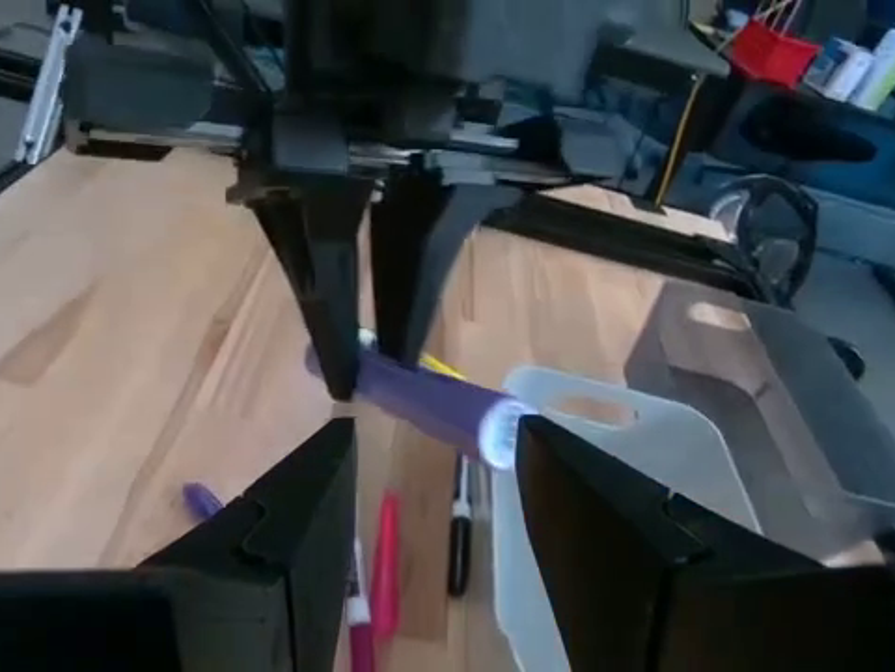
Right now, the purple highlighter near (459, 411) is 3.8 cm from the gripper tips.
